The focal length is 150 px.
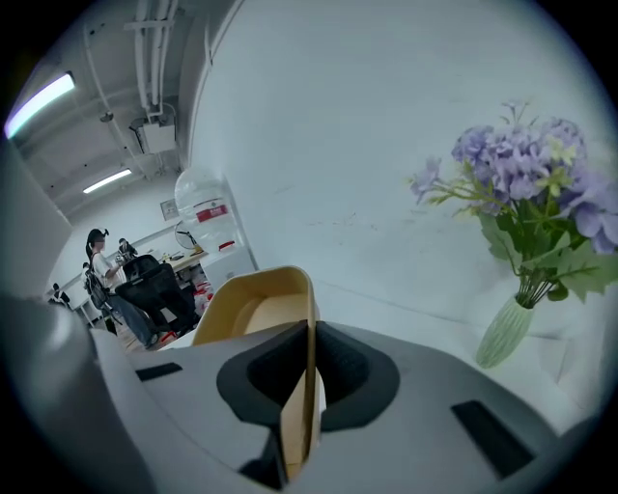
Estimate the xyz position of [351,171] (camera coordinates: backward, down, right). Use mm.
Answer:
(-266, -155, 78)

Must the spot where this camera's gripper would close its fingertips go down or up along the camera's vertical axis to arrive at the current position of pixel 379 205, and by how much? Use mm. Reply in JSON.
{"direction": "up", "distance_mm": 134}

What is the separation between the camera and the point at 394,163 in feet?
0.673

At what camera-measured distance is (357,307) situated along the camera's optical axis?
13.24 inches

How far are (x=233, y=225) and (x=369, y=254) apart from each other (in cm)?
84.9

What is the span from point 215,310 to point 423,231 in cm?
32.6

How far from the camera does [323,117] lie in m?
0.247

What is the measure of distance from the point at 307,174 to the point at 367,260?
0.258 metres

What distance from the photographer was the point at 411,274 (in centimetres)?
25.7

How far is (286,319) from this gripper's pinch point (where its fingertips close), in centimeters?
5.0

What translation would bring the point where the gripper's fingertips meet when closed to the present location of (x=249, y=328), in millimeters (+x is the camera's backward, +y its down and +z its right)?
(-41, 38, -64)

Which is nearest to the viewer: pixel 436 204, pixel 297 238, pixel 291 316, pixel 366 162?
pixel 291 316

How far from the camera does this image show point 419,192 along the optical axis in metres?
0.197

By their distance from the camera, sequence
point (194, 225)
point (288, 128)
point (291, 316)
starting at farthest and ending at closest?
point (194, 225), point (288, 128), point (291, 316)

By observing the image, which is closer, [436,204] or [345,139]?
[436,204]

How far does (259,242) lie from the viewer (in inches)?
28.99

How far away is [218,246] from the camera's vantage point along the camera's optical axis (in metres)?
0.815

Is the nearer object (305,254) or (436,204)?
(436,204)

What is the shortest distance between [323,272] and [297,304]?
30.7 centimetres

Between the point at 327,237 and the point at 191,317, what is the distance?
162.9 cm

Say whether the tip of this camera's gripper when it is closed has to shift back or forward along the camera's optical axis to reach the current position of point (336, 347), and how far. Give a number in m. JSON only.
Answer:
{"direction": "back", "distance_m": 0.027}

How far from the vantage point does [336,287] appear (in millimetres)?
429

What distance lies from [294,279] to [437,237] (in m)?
0.240

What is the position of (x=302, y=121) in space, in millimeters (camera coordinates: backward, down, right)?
(-283, -306, -22)

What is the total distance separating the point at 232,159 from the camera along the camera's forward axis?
0.619 metres

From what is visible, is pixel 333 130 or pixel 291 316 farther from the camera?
pixel 333 130

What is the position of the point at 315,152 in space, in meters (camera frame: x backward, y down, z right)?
(-0.302, -0.222, 0.008)
